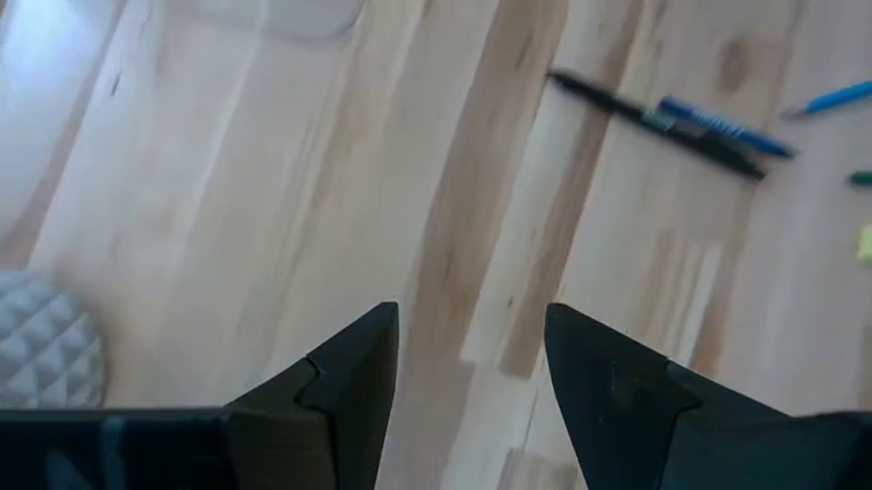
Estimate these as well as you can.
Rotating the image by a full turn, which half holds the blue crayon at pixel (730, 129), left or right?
right
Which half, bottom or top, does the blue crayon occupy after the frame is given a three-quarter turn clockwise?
top
